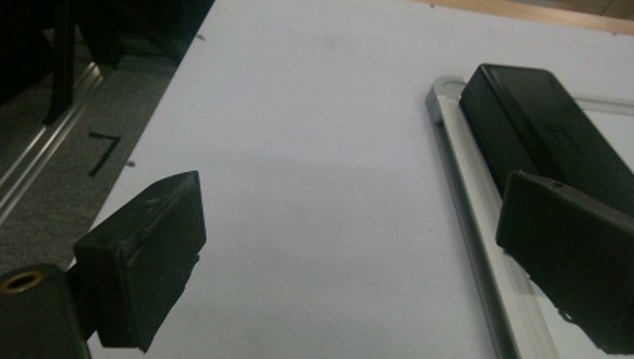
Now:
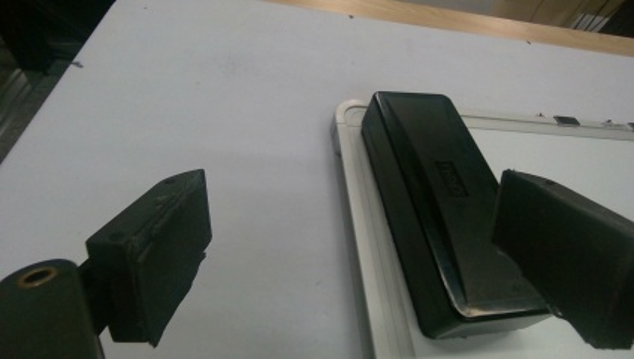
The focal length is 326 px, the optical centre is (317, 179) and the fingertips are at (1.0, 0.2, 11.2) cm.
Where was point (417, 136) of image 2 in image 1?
[525, 102]
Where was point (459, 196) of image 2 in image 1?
[574, 155]
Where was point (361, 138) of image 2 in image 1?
[459, 108]
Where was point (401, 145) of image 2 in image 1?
[512, 109]
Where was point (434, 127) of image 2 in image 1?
[541, 96]
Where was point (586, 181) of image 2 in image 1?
out of view
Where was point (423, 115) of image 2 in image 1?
[529, 86]
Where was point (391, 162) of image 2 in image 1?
[501, 124]
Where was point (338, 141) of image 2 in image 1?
[439, 110]
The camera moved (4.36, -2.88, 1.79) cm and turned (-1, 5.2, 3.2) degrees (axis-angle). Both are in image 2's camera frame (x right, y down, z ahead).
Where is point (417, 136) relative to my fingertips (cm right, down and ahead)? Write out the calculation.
Match in image 1: (525, 102)
Lens distortion: small
Without the rotation = (525, 102) rotated by (1, -5.2, -3.2) degrees = (482, 90)
Parallax in x = 482 - 417 = 65 px
Pixels from centre = 482 - 317 = 165 px
Depth = (focal length * move right - pixels from centre * move ahead) / parallax = (326 * 4.36 - 165 * 1.79) / 65 = (1421.36 - 295.35) / 65 = 1126.01 / 65 = 17.3 cm
Right of the camera = (x - centre x) * depth / focal length = (417 - 317) * 17.3 / 326 = 5.3 cm
Down from the camera = (y - centre y) * depth / focal length = (136 - 179) * 17.3 / 326 = -2.3 cm
Offset = (right, down, depth) - fingertips = (5.3, -2.3, 17.3) - (1.0, 0.2, 11.2) = (4.3, -2.5, 6.1) cm
Between the fingers? no
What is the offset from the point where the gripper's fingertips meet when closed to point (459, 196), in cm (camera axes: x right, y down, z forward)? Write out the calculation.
Match in image 1: (574, 155)
Lens distortion: small
Without the rotation = (574, 155) rotated by (1, -5.2, -3.2) degrees = (528, 138)
Parallax in x = 528 - 459 = 69 px
Pixels from centre = 528 - 317 = 211 px
Depth = (focal length * move right - pixels from centre * move ahead) / parallax = (326 * 4.36 - 211 * 1.79) / 69 = (1421.36 - 377.69) / 69 = 1043.67 / 69 = 15.1 cm
Right of the camera = (x - centre x) * depth / focal length = (459 - 317) * 15.1 / 326 = 6.6 cm
Down from the camera = (y - centre y) * depth / focal length = (196 - 179) * 15.1 / 326 = 0.8 cm
Offset = (right, down, depth) - fingertips = (6.6, 0.8, 15.1) - (1.0, 0.2, 11.2) = (5.6, 0.6, 3.9) cm
Between the fingers? no
